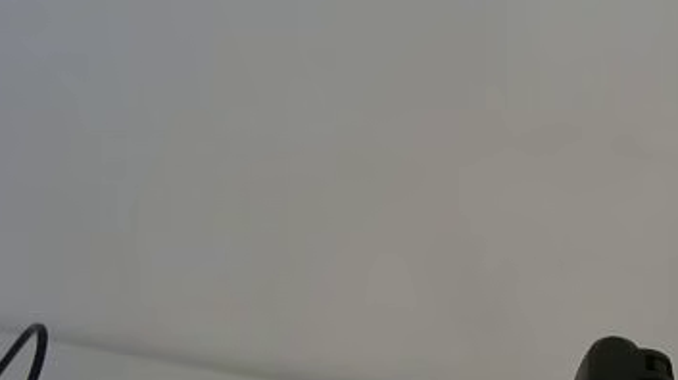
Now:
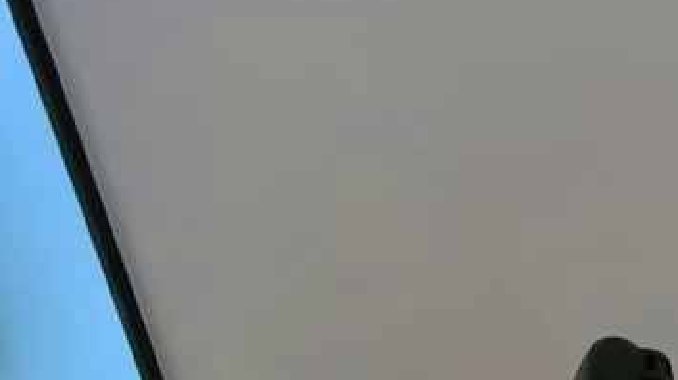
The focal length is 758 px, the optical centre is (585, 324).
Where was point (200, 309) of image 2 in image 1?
out of view
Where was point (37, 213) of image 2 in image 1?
out of view
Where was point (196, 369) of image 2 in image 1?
out of view
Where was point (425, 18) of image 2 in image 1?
out of view
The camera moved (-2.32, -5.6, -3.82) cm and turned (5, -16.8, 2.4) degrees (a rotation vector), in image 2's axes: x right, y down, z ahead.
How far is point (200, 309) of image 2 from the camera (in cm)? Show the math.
Same point in image 1: out of view, so can't triangulate
Depth by eye ≈ 78.9 cm
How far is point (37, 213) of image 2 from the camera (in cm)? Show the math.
Same point in image 1: out of view, so can't triangulate
Depth by eye ≈ 101.2 cm
